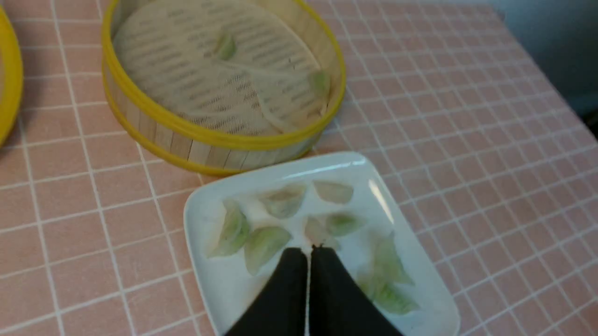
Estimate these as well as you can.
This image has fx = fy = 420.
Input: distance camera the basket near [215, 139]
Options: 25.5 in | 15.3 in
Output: 15.3 in
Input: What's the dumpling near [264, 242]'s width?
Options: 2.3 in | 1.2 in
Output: 1.2 in
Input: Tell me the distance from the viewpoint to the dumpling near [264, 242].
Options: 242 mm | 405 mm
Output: 405 mm
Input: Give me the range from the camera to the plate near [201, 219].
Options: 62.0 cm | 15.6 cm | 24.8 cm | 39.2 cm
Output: 39.2 cm
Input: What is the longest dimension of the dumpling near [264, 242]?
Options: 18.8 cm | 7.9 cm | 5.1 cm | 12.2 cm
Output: 5.1 cm
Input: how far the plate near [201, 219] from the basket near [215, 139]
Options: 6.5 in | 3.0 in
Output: 3.0 in
